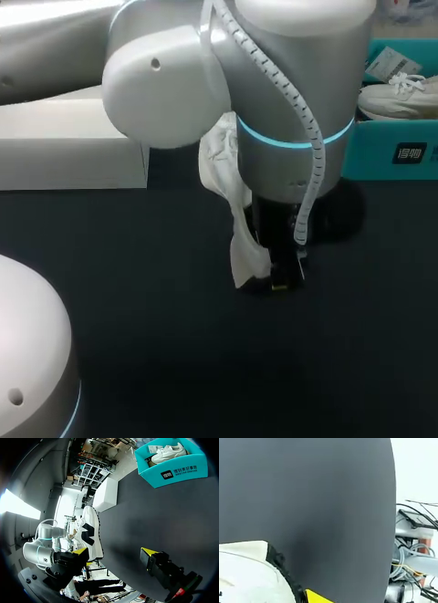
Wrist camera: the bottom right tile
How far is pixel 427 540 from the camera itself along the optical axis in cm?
105.9

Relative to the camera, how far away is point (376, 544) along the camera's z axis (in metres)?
0.40

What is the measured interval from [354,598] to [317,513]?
240mm

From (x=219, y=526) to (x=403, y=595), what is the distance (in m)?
1.04

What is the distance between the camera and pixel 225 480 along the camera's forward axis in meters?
0.34

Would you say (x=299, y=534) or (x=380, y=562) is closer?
(x=299, y=534)

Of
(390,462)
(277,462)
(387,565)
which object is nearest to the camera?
(277,462)

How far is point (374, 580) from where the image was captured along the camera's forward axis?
1.283 feet

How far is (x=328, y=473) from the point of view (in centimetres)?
39.2

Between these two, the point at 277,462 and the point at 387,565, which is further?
the point at 387,565

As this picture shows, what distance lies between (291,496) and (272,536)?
105 mm

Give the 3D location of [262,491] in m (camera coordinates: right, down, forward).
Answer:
(-0.157, -0.072, 0.355)

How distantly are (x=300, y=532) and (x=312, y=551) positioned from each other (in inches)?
2.12

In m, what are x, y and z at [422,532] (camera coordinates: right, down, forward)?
(0.659, 0.071, 0.950)

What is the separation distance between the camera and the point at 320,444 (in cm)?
39.8

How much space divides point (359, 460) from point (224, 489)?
14.53 inches

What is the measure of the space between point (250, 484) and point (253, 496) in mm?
33

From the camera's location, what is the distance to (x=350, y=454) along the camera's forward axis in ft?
1.35

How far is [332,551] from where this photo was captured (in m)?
0.38

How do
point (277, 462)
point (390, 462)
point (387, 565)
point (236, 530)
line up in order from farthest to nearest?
point (390, 462), point (387, 565), point (277, 462), point (236, 530)

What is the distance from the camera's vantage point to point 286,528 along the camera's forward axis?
14.10 inches

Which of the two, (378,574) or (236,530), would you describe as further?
(378,574)

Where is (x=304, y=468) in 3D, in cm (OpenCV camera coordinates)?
(-5.6, -13.2, 38.1)
